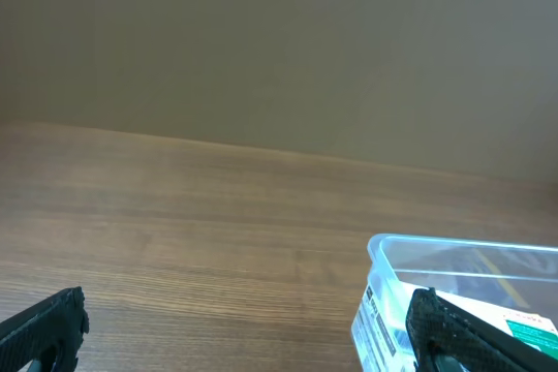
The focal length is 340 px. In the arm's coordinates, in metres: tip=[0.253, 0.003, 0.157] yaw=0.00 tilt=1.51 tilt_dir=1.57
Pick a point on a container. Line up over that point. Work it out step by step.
Container: pixel (384, 248)
Where the gripper would land: below the image
Offset right in the image ≈ 0.116 m
Offset up in the image ≈ 0.133 m
Image right, in the arm's axes = (cos(yaw), sin(yaw)) = (cos(0.00), sin(0.00)) = (1.000, 0.000)
Image up, in the arm's axes = (-sin(yaw), cos(yaw)) = (0.000, 1.000)
Move = offset right × image right + offset up × image up = 0.116 × (1.000, 0.000) + 0.133 × (0.000, 1.000) = (0.116, 0.133) m
New position = tip + move = (0.253, 0.003) + (0.116, 0.133) = (0.369, 0.136) m
Length of the move = √(0.116² + 0.133²) = 0.176 m
Lined up already (within 0.02 m)? 0.176 ≥ 0.02, so no
